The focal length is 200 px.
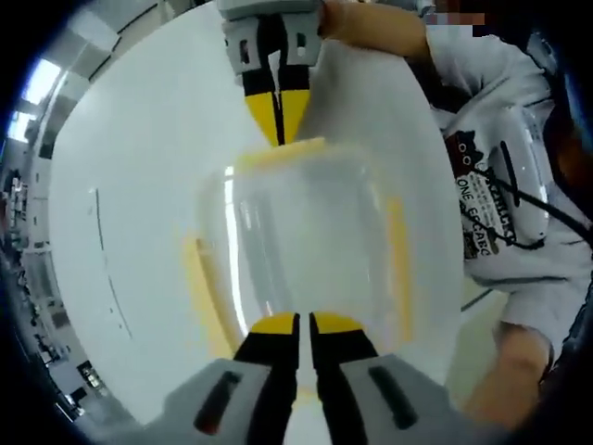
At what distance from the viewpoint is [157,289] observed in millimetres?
212

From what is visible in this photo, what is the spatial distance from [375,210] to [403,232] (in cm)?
4.2

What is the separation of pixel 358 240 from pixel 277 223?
0.09 meters

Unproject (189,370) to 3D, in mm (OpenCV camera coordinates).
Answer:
(-185, 248, 213)

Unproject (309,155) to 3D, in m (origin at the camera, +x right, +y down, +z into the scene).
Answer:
(0.009, -0.071, 0.201)

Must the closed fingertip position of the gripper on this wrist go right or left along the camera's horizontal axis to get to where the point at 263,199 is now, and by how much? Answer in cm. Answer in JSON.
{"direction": "left", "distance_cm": 3.7}

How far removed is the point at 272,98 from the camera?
0.12 metres

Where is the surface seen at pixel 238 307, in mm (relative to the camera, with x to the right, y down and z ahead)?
(-74, 101, 207)

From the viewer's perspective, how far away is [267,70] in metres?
0.11

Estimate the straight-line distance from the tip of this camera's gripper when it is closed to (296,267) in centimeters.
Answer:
8.0

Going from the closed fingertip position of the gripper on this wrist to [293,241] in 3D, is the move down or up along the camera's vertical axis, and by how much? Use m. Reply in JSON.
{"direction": "up", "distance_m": 0.030}

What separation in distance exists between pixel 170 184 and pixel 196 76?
6.81 inches

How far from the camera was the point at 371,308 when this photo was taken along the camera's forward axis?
20.2cm

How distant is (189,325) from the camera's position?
8.30 inches

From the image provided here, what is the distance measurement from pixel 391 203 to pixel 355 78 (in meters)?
0.17

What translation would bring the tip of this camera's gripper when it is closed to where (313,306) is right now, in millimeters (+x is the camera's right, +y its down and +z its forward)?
(17, 44, 80)

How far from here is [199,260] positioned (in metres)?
0.21

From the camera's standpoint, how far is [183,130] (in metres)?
0.21

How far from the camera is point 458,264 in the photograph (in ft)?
0.64

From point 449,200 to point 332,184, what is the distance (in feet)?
0.52

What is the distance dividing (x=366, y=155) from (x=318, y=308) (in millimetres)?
178

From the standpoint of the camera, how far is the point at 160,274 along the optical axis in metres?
0.21
